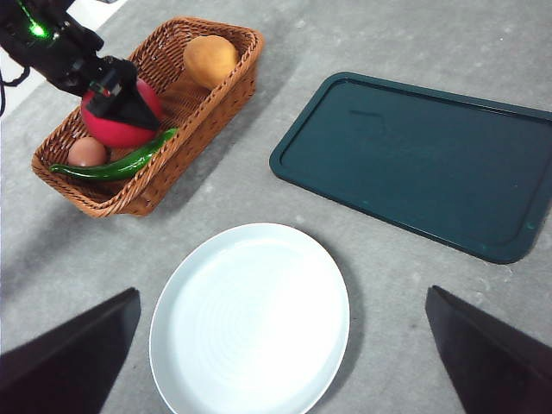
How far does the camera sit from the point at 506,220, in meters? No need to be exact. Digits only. 0.33
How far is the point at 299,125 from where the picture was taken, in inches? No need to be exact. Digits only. 18
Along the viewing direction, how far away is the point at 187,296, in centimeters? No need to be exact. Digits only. 38
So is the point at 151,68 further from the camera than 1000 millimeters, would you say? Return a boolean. False
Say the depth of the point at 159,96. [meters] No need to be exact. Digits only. 0.57
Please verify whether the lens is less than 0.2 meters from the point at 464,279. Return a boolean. False
